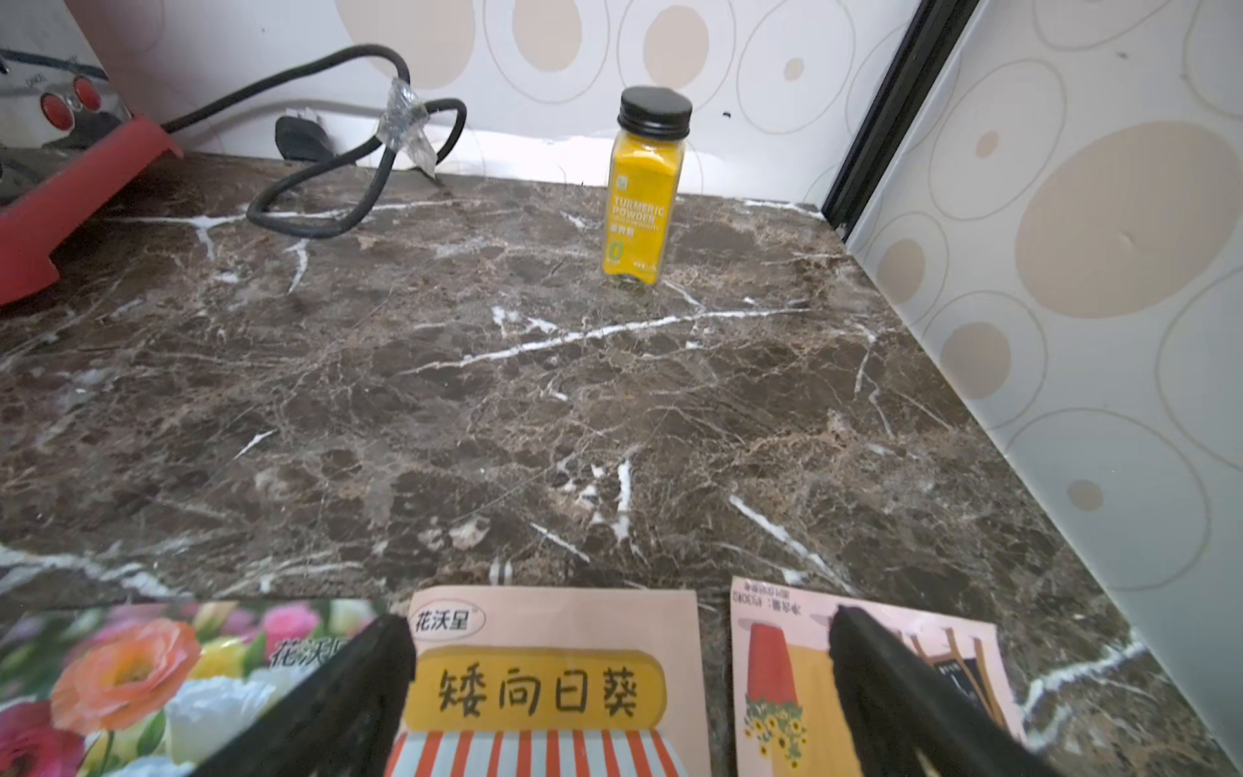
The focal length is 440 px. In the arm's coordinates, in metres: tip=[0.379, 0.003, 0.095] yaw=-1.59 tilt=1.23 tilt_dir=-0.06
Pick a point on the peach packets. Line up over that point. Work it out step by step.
Peach packets: pixel (551, 672)
Going straight down, the gripper lands at: (592, 708)
Offset right in the picture ≈ -0.015 m
Offset up in the picture ≈ 0.010 m
Picture right, in the arm's axes = (cos(yaw), sin(yaw)) = (cos(-1.59), sin(-1.59)) = (-0.019, -1.000)
Picture up, in the arm's axes = (-sin(yaw), cos(yaw)) = (1.000, -0.019)
Move = offset right * picture right + offset up * picture up = -0.015 * (-0.019, -1.000) + 0.010 * (1.000, -0.019) = (0.010, 0.015) m
Target = tip + move = (0.379, 0.003) + (0.010, 0.015) = (0.389, 0.018) m
Length of the move = sqrt(0.010^2 + 0.015^2) = 0.018 m
Lined up already (within 0.02 m)? 0.018 < 0.02, so yes
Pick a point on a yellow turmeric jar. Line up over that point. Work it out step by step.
Yellow turmeric jar: pixel (643, 194)
Going straight down, the gripper lands at: (592, 708)
Offset right in the picture ≈ 0.013 m
Offset up in the picture ≈ 0.234 m
Picture right, in the arm's axes = (cos(yaw), sin(yaw)) = (cos(-1.59), sin(-1.59)) = (-0.019, -1.000)
Picture up, in the arm's axes = (-sin(yaw), cos(yaw)) = (1.000, -0.019)
Move = offset right * picture right + offset up * picture up = 0.013 * (-0.019, -1.000) + 0.234 * (1.000, -0.019) = (0.234, -0.017) m
Target = tip + move = (0.379, 0.003) + (0.234, -0.017) = (0.613, -0.014) m
Length of the move = sqrt(0.234^2 + (-0.017)^2) = 0.235 m
Lined up already (within 0.02 m)? 0.235 >= 0.02, so no
